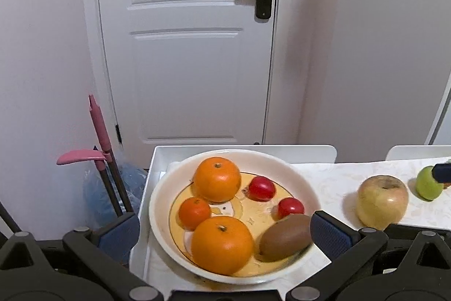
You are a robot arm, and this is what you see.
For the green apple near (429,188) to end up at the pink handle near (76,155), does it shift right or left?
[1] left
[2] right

[1]

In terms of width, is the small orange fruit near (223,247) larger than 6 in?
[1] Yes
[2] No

[2]

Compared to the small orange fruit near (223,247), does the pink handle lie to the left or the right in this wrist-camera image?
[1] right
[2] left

[2]

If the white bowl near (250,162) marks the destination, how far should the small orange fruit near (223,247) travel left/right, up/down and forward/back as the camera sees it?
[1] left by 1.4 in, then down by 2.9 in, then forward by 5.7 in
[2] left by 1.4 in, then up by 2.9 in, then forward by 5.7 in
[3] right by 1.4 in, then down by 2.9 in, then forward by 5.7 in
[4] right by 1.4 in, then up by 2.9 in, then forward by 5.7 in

[4]

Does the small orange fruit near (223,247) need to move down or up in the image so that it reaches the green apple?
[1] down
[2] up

[2]

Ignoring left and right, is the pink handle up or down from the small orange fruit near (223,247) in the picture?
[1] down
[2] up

[2]

